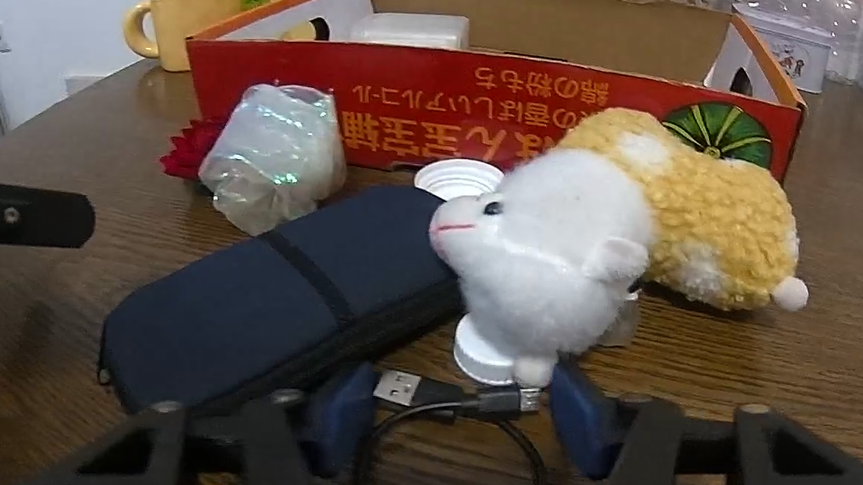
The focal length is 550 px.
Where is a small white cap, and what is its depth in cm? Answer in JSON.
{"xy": [475, 355], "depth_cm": 16.6}
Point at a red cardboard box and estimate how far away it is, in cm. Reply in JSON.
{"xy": [410, 116], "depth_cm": 25.7}
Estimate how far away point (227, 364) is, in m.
0.14
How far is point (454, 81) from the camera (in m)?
0.24
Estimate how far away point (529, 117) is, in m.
0.24
